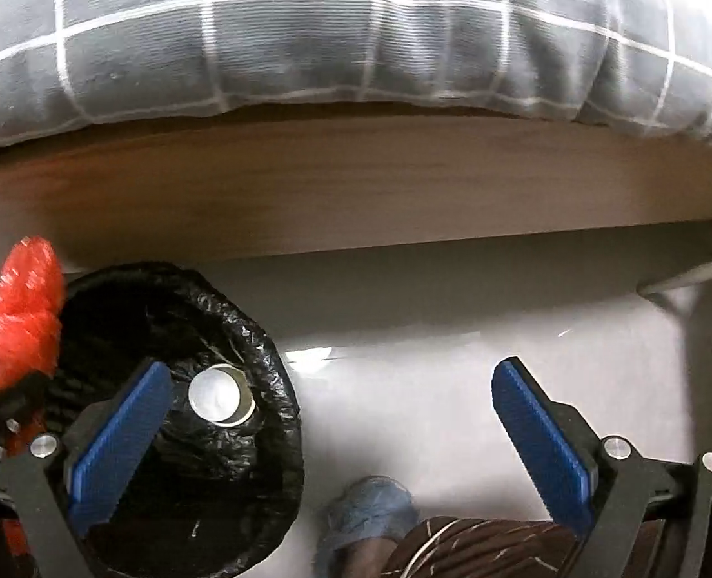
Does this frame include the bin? Yes.
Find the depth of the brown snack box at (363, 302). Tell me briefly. I can't tell, because I don't see any brown snack box.
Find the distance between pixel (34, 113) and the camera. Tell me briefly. Depth: 3.6 inches.
